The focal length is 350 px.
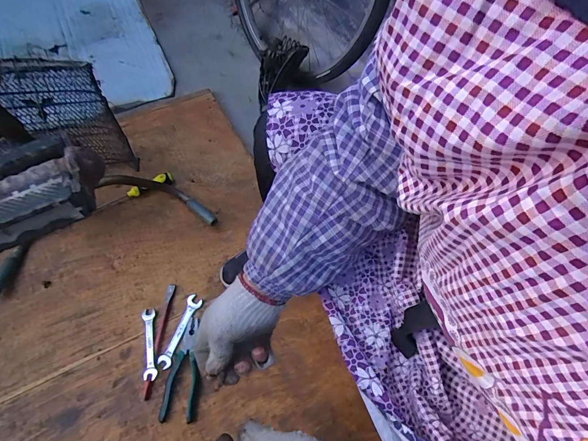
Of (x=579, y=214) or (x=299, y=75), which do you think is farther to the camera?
(x=299, y=75)

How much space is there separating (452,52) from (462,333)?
0.167 m

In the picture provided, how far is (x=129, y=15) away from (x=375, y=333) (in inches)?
57.37

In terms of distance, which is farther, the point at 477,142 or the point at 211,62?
the point at 211,62

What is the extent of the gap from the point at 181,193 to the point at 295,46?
565 mm

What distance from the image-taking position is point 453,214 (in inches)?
6.56

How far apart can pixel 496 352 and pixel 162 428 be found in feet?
2.287

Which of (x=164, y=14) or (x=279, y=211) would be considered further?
(x=164, y=14)

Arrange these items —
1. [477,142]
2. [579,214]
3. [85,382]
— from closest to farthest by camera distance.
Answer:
[579,214]
[477,142]
[85,382]

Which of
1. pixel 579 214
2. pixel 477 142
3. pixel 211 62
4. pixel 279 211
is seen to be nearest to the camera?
pixel 579 214

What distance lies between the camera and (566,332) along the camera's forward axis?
0.146 meters

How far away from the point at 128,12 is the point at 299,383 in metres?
1.413

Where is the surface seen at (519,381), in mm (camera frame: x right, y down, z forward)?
(122, 87, 189)

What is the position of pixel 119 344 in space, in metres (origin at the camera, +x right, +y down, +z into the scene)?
(-0.373, 0.265, 0.751)

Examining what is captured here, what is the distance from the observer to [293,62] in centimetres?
102.5

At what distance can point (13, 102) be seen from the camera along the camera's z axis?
0.659 m

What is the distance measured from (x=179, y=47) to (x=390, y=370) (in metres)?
1.248

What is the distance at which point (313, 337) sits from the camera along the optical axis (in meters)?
0.776

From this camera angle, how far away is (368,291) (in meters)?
0.428

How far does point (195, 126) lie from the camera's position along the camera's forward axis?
104.0cm

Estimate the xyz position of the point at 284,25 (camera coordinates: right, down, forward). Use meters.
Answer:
(-0.032, -0.687, 1.236)

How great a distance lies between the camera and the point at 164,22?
1299 mm

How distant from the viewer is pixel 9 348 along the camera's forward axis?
735mm
